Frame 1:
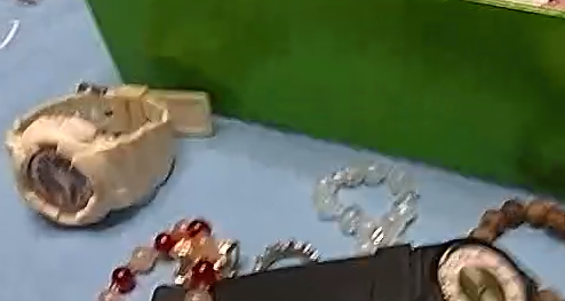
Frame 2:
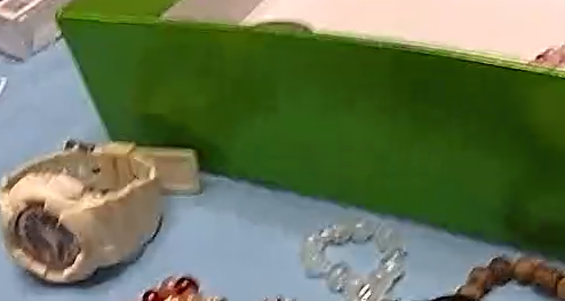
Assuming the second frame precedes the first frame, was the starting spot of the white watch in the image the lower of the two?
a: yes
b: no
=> a
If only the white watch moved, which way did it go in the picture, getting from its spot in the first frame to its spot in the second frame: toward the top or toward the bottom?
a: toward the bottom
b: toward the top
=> a
